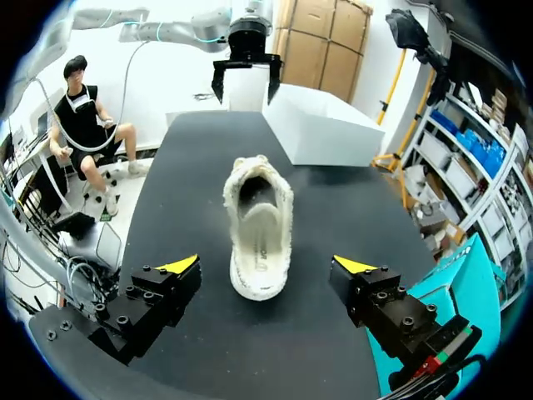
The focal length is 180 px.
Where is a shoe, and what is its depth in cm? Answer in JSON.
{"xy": [258, 196], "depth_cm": 24.8}
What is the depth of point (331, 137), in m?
0.41
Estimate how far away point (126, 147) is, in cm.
111.1
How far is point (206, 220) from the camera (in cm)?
29.0
